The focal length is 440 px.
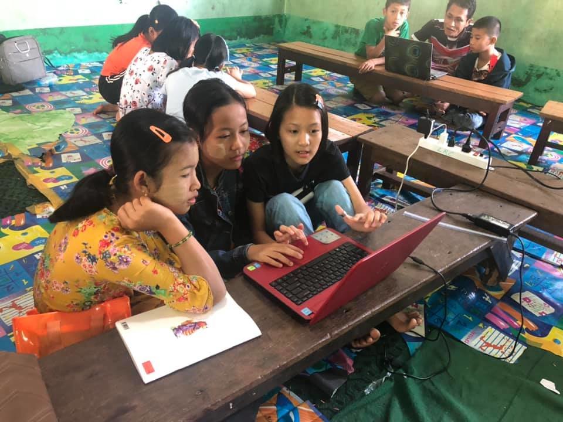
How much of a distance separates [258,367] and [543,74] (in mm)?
4727

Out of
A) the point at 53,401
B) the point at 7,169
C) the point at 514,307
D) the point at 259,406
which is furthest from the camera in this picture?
the point at 7,169

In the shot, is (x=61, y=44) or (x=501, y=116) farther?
(x=61, y=44)

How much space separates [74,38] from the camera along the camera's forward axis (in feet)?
14.9

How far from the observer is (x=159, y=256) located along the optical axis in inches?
41.9

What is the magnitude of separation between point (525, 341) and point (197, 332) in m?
1.26

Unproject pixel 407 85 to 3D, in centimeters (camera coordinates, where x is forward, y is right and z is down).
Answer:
(339, 98, -97)

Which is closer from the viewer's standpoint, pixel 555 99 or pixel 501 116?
pixel 501 116

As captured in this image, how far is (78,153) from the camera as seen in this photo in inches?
109

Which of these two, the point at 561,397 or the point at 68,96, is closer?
the point at 561,397

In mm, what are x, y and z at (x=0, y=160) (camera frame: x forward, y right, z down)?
(2613, -1675, -302)

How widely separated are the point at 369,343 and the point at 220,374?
78 cm

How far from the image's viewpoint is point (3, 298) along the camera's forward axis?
1.62m

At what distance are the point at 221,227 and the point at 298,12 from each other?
215 inches

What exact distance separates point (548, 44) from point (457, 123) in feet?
5.52

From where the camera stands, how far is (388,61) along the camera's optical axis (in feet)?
11.4

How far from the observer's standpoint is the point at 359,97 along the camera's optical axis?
422 centimetres

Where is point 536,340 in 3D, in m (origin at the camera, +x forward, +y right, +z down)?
(1.56, 0.91, 0.46)

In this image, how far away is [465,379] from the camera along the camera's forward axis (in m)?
1.38

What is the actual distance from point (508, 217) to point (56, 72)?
4.33m

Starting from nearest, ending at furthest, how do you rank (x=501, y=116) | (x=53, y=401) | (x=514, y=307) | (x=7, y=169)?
1. (x=53, y=401)
2. (x=514, y=307)
3. (x=7, y=169)
4. (x=501, y=116)

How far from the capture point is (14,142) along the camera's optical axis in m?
2.84

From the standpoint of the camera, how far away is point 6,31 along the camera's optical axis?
13.3ft
